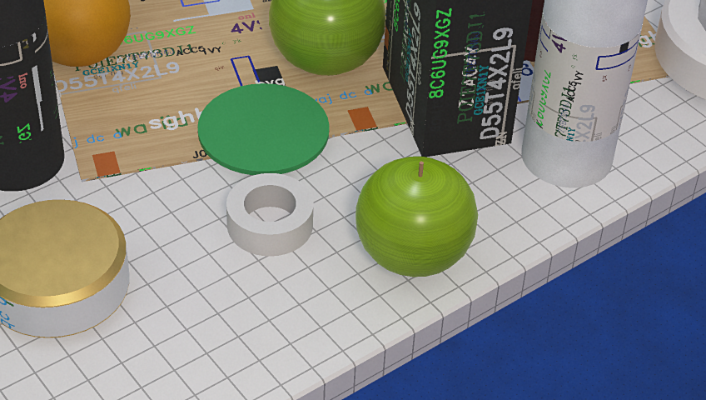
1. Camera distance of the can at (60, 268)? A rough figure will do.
Roughly 85cm
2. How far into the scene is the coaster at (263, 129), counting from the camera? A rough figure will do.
Roughly 98cm
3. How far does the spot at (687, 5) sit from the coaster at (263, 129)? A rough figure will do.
Roughly 31cm
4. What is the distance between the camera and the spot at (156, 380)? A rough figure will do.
Roughly 84cm
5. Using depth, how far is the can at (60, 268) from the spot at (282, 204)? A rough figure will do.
Roughly 15cm
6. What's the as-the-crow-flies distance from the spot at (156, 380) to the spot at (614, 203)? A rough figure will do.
Roughly 32cm
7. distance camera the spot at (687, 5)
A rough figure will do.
Roughly 105cm
